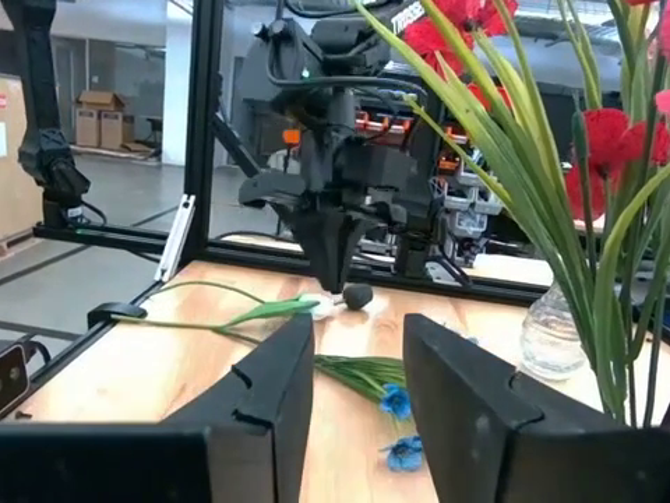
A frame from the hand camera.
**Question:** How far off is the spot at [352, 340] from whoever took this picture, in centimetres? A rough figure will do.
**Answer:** 54

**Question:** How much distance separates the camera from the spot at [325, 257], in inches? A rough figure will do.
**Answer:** 16

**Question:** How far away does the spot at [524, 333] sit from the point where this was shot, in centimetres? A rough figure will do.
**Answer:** 53

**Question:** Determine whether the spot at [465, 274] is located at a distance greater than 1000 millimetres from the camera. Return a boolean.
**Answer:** false

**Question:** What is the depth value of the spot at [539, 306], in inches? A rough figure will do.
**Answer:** 21

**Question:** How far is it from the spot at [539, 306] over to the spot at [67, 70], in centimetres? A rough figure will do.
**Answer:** 578

